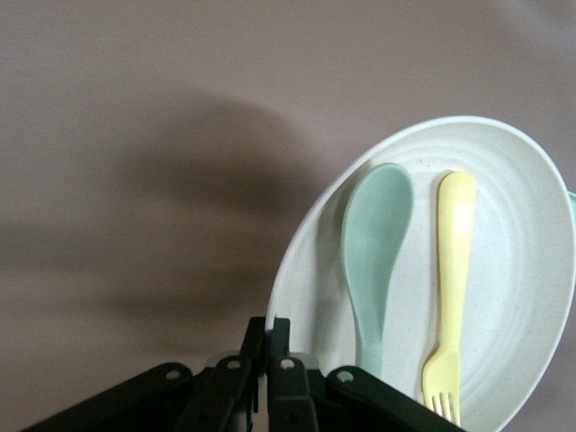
[request] If I'm looking through this camera, how far away is the plate at (513,298)? Tell me briefly.
[reply] The plate at (513,298) sits 21.7 cm from the camera.
[request] Camera distance of the spot at pixel (133,394)? Use a full sentence.
[reply] From the lens, the spot at pixel (133,394) is about 10.0 cm away.
[request] Which is farther out, the fork at (450,288) or the spot at pixel (347,106)? Use a full sentence.
[reply] Of the fork at (450,288) and the spot at pixel (347,106), the more distant from the viewpoint is the spot at pixel (347,106).
